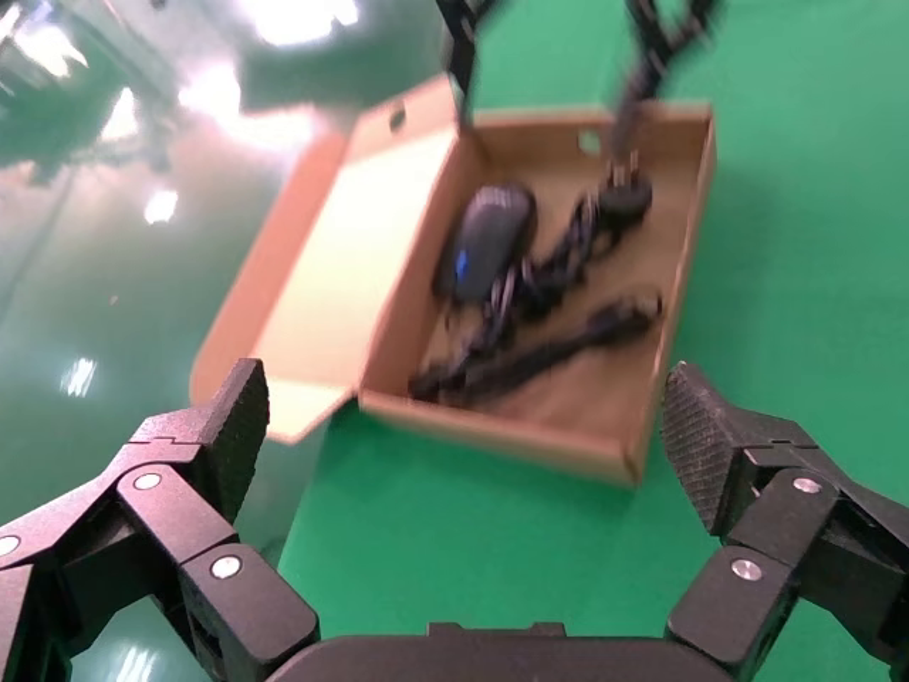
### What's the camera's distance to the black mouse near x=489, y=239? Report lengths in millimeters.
The camera is 452 millimeters from the black mouse near x=489, y=239.

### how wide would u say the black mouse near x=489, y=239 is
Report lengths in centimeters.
About 5.3 centimeters across.

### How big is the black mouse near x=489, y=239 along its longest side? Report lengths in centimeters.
around 10.0 centimeters

